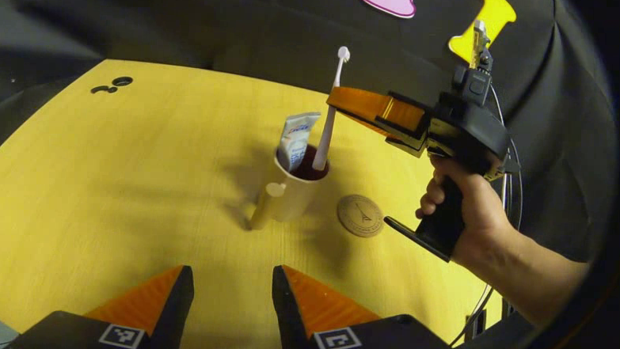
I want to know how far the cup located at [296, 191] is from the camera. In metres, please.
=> 0.296 metres
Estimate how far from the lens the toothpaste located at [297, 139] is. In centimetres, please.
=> 28.4 centimetres
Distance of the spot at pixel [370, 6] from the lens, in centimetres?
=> 43.2 centimetres
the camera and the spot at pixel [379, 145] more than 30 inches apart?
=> nope
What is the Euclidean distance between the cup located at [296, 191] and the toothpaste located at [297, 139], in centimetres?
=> 6.8 centimetres
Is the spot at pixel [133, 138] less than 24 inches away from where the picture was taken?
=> yep
